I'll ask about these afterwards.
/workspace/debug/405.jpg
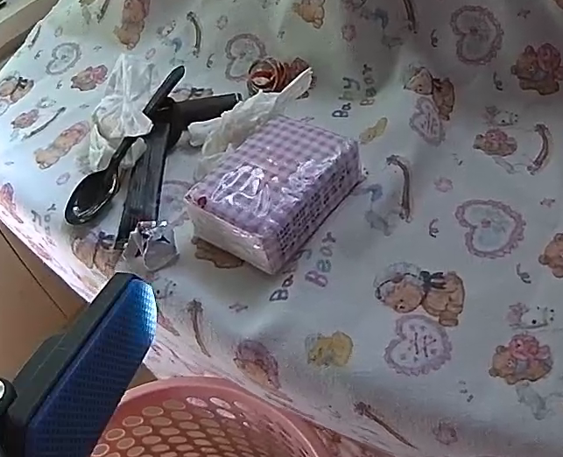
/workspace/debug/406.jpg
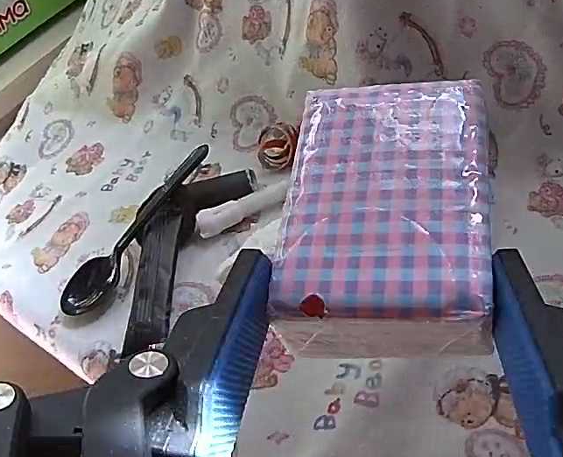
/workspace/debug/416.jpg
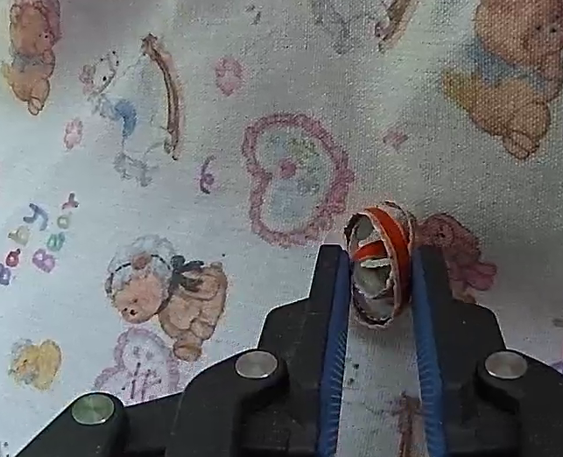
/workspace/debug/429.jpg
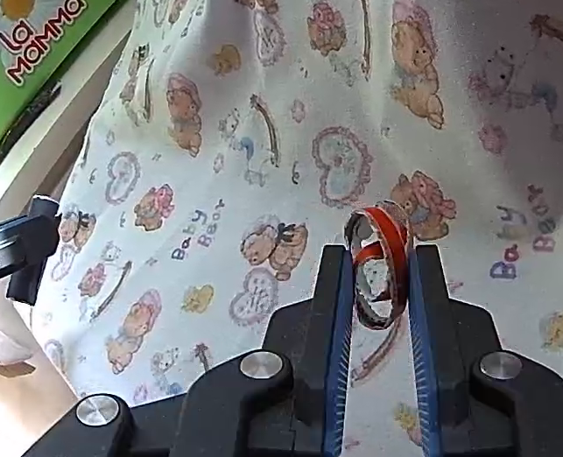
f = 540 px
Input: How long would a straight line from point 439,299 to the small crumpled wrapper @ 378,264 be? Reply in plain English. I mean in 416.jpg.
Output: My estimate is 1.0 in.
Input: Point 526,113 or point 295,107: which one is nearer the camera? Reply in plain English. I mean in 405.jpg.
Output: Point 526,113, it seems.
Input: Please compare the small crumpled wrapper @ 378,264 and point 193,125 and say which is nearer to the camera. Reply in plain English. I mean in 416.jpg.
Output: The small crumpled wrapper @ 378,264 is in front.
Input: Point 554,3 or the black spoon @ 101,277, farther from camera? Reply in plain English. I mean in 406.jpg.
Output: the black spoon @ 101,277
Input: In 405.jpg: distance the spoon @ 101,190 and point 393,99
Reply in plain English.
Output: Close to 6.8 in.
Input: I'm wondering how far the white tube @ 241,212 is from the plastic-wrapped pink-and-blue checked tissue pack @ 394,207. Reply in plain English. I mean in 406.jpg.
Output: Somewhere around 6.4 in.
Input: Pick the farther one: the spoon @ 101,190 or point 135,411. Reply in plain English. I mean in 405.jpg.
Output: I think point 135,411.
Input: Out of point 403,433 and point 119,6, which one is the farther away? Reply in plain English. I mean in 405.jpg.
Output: Point 119,6 is further.
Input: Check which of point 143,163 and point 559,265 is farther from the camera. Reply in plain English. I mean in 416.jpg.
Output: The more distant is point 143,163.
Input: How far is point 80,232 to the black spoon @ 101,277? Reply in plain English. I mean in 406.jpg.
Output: 2.3 in
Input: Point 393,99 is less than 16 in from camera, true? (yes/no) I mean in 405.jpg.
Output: Yes.
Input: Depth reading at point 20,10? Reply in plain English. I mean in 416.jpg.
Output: Depth: 6.5 in.
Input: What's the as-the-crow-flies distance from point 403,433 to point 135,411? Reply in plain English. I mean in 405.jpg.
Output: Somewhere around 12.5 in.
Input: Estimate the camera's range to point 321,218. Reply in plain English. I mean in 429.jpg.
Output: Somewhere near 9.6 in.
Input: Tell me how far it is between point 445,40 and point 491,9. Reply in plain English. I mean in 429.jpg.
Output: About 0.7 in.
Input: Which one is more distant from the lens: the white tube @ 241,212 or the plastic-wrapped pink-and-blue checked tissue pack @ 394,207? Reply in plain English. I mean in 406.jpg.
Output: I'd go with the white tube.
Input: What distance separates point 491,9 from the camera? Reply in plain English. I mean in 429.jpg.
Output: That's 5.8 in.
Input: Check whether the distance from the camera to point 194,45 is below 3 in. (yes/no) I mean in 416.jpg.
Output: No.
